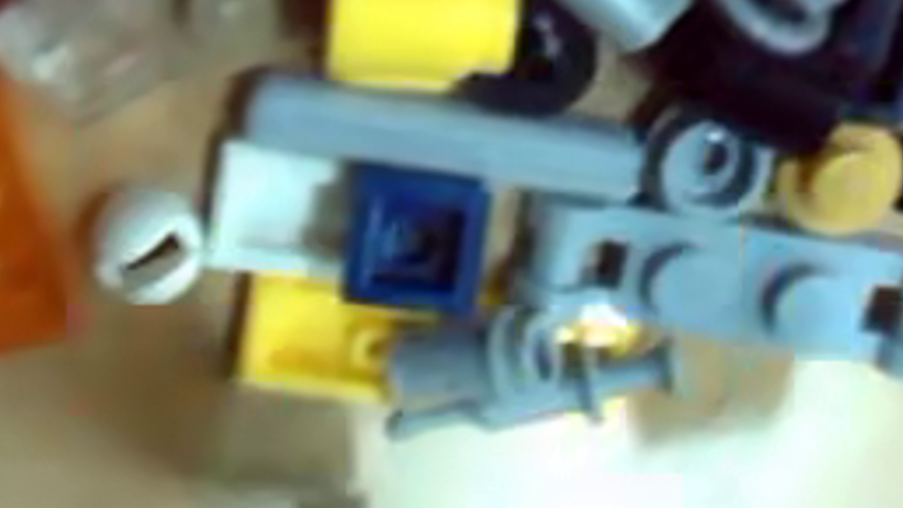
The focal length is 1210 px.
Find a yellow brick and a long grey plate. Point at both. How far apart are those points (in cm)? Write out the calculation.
Yellow brick: at (306, 334), depth ≈ 9.4 cm
Long grey plate: at (600, 264), depth ≈ 9.4 cm
Gap across the image ≈ 2.3 cm
Depth gap = 9.4 - 9.4 = 0.0 cm
Distance = √(gap across the image² + depth gap²) = √(2.3² + 0.0²) = 2.3 cm
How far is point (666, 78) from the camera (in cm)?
9.0
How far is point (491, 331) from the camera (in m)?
0.091
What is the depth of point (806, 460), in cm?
10.5
